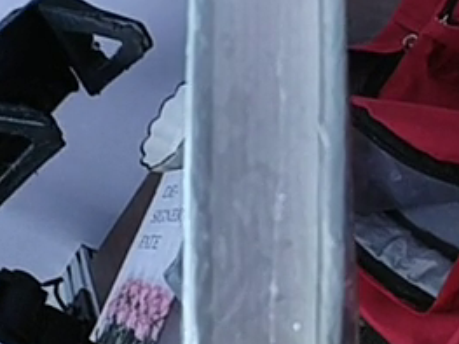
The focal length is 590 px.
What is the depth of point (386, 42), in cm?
51.1
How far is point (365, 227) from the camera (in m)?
0.397
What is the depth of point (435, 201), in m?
0.375
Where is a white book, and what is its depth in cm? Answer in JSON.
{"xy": [266, 156], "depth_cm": 6.3}
